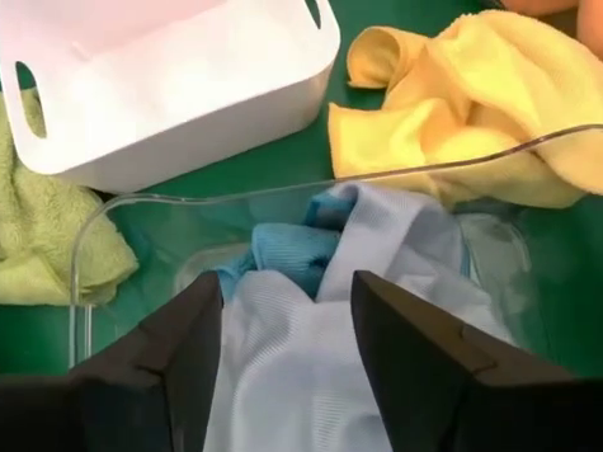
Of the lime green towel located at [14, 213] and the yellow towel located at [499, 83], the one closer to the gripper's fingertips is the yellow towel.
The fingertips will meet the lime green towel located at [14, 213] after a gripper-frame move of 17.7 cm to the left, 3.6 cm down and 18.1 cm forward.
